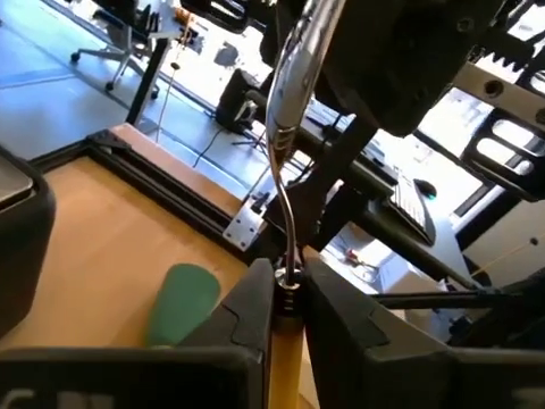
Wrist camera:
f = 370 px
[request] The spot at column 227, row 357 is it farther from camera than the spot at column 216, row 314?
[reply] no
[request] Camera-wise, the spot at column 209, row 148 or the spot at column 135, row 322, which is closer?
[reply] The spot at column 135, row 322 is the nearer one.
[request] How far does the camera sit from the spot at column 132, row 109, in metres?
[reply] Estimated at 2.26 meters.
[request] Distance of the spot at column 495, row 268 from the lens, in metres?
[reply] Depth: 3.21 meters.
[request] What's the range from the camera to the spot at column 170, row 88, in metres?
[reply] Its depth is about 3.31 meters.
